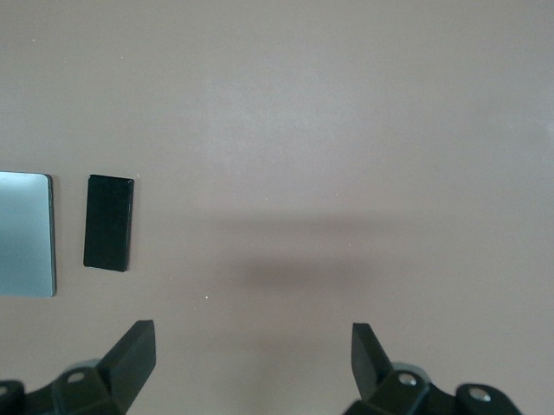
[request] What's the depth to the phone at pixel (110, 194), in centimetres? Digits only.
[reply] 54.5
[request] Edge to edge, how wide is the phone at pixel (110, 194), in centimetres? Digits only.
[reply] 7.7
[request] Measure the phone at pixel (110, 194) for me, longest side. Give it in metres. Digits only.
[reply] 0.155
